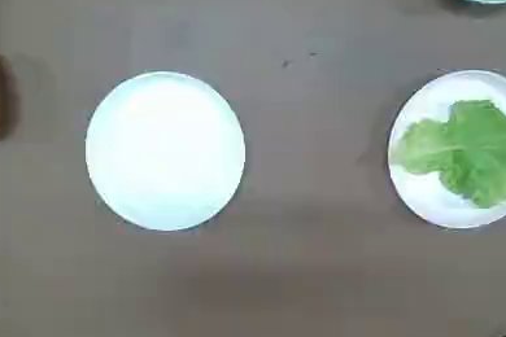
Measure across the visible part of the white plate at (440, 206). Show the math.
True size ≈ 18.5 cm
Edge pixels: (467, 70), (467, 227)
Size in pixels = 227 − 70 = 157 px
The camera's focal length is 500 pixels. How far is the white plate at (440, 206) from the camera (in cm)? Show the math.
Distance = focal length × true size ÷ size in pixels = 500 × 18.5 ÷ 157 = 58.9 cm
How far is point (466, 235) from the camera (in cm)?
61.9
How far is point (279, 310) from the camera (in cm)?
63.8
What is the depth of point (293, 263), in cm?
62.7
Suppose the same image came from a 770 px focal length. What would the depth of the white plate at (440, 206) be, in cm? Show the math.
Distance = focal length × true size ÷ size in pixels = 770 × 18.5 ÷ 157 = 90.7 cm
